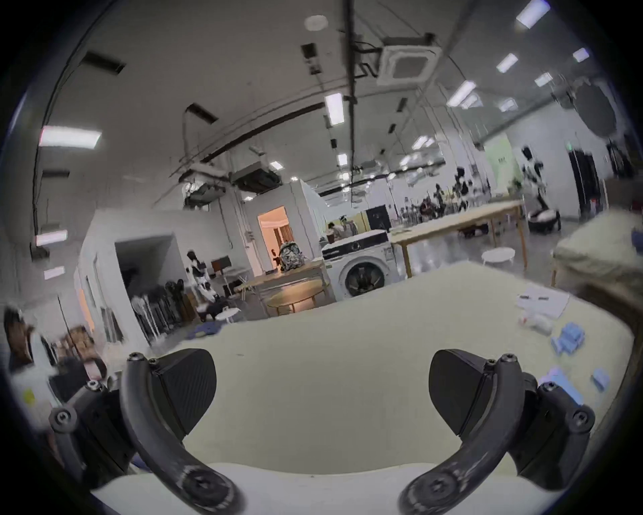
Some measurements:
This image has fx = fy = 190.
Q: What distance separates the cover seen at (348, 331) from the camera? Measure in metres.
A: Its depth is about 0.75 metres.
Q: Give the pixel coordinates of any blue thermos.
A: The camera can't see the blue thermos from here.
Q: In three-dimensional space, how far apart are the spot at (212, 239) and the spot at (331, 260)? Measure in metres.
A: Straight line: 5.60 metres.
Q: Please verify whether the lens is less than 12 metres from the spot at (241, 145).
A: Yes.
